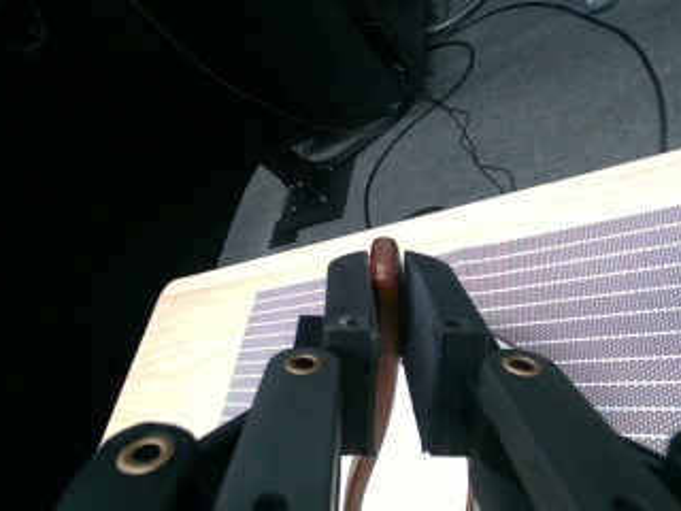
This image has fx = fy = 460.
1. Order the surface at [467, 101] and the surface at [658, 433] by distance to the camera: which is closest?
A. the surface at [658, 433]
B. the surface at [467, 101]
A
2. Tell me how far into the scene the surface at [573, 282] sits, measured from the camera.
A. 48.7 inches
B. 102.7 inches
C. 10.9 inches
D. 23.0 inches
C
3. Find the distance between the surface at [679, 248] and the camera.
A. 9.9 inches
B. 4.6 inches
A
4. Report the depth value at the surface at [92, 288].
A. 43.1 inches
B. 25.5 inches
A
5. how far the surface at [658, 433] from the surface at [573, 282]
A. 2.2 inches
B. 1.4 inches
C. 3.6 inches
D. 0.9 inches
C
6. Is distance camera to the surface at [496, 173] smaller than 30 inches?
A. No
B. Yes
A
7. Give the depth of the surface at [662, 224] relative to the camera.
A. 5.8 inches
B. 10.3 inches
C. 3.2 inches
B
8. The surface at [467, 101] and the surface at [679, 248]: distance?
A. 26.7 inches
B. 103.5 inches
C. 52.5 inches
C
